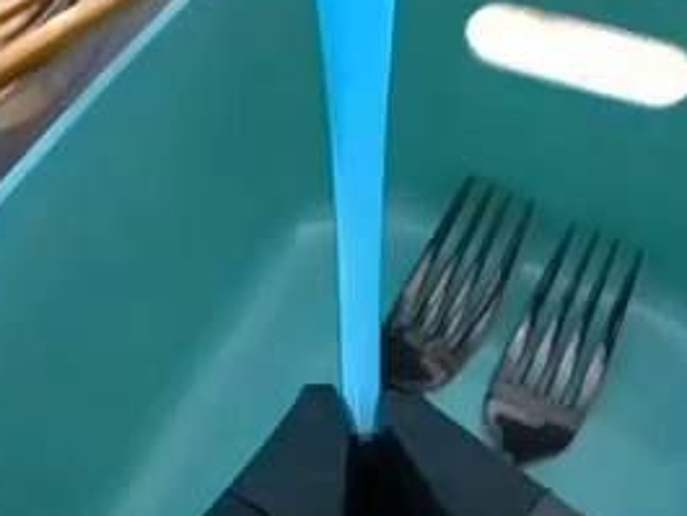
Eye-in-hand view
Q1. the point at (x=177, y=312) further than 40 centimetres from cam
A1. no

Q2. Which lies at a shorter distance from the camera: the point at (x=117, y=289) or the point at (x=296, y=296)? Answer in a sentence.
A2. Between the point at (x=117, y=289) and the point at (x=296, y=296), the one closer to the camera is the point at (x=117, y=289).

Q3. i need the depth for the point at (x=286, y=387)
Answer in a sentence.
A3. The distance from the camera to the point at (x=286, y=387) is 20.1 centimetres.

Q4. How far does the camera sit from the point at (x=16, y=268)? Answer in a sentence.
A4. The point at (x=16, y=268) is at a depth of 14.3 centimetres.

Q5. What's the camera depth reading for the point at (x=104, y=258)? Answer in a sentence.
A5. From where the picture was taken, the point at (x=104, y=258) is about 16.3 centimetres away.

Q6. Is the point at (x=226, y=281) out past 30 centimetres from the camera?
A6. no

